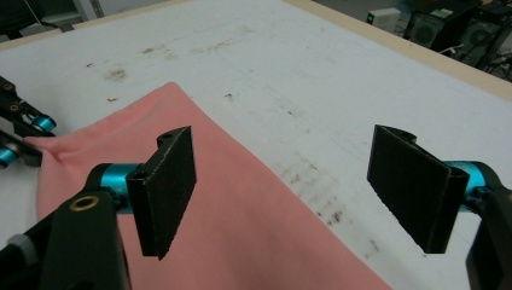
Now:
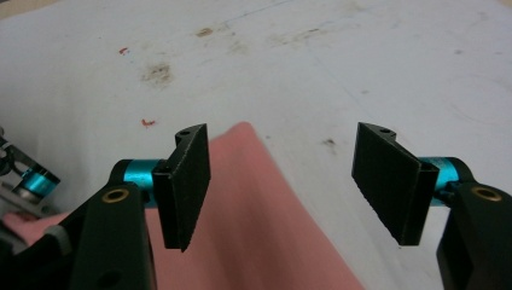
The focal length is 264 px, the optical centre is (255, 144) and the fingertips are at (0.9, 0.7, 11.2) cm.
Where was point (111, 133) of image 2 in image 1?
[86, 108]
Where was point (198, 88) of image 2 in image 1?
[145, 79]
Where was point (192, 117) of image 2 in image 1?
[142, 94]
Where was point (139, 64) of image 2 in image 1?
[102, 71]
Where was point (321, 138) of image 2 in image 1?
[224, 93]
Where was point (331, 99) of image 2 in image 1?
[230, 76]
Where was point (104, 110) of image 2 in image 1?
[79, 97]
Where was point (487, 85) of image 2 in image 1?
[321, 61]
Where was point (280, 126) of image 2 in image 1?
[199, 91]
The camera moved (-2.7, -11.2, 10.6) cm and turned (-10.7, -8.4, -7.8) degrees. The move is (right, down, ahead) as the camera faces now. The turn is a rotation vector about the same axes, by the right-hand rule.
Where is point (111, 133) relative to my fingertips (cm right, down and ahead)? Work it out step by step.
Match in image 1: (86, 108)
Lens distortion: small
Without the rotation = (86, 108) rotated by (10.7, 8.4, 7.8) degrees = (139, 41)
Parallax in y = 41 - 133 = -92 px
Pixels from centre = 41 - 144 = -103 px
Depth = (focal length * move down - pixels from centre * move ahead) / parallax = (264 * (-11.2) - (-103) * 10.6) / (-92) = (-2956.8 - (-1091.8)) / (-92) = -1865 / (-92) = 20.3 cm
Right of the camera = (x - centre x) * depth / focal length = (111 - 255) * 20.3 / 264 = -11.1 cm
Down from the camera = (y - centre y) * depth / focal length = (133 - 144) * 20.3 / 264 = -0.8 cm
From the fingertips = (right, down, depth) - fingertips = (-11.1, -0.8, 20.3) - (0.9, 0.7, 11.2) = (-12.0, -1.5, 9.1) cm
Between the fingers? no
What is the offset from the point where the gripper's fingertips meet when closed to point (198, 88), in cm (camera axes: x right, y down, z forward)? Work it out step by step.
Match in image 1: (145, 79)
Lens distortion: small
Without the rotation = (145, 79) rotated by (10.7, 8.4, 7.8) degrees = (195, 16)
Parallax in y = 16 - 88 = -72 px
Pixels from centre = 16 - 144 = -128 px
Depth = (focal length * move down - pixels from centre * move ahead) / parallax = (264 * (-11.2) - (-128) * 10.6) / (-72) = (-2956.8 - (-1356.8)) / (-72) = -1600 / (-72) = 22.2 cm
Right of the camera = (x - centre x) * depth / focal length = (198 - 255) * 22.2 / 264 = -4.8 cm
Down from the camera = (y - centre y) * depth / focal length = (88 - 144) * 22.2 / 264 = -4.7 cm
From the fingertips = (right, down, depth) - fingertips = (-4.8, -4.7, 22.2) - (0.9, 0.7, 11.2) = (-5.7, -5.4, 11.0) cm
Between the fingers? no
